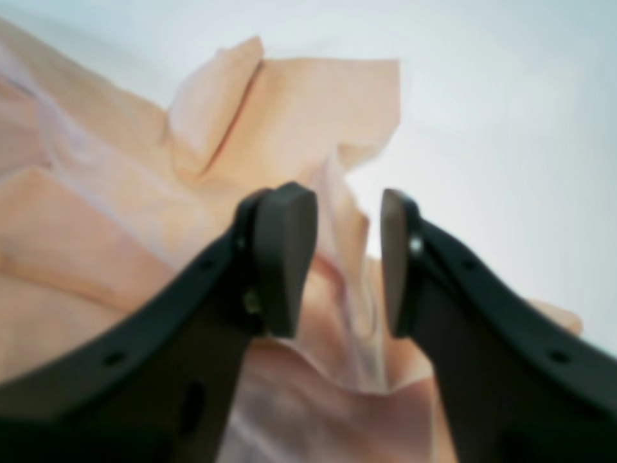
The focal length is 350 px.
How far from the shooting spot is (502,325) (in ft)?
0.19

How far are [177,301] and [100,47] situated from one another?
0.816 feet

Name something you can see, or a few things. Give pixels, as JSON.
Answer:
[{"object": "T-shirt", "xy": [87, 192]}]

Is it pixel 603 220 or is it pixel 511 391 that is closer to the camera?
pixel 511 391

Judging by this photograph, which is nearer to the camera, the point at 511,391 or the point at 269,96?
the point at 511,391

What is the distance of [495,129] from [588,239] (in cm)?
9.8

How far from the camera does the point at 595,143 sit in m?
0.23

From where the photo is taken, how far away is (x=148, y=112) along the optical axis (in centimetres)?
23.7

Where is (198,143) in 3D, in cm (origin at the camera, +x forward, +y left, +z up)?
(21.7, 6.5, 5.3)

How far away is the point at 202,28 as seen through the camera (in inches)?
9.70

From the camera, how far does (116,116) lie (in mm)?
228

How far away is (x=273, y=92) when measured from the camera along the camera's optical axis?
0.23 metres

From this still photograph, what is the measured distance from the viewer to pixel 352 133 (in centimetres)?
23.1

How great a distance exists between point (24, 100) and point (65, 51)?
48mm

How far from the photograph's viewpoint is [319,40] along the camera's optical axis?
24.3 cm

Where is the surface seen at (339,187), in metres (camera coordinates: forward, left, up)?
(0.221, -0.020, 0.028)

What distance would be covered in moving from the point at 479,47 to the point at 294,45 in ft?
0.43
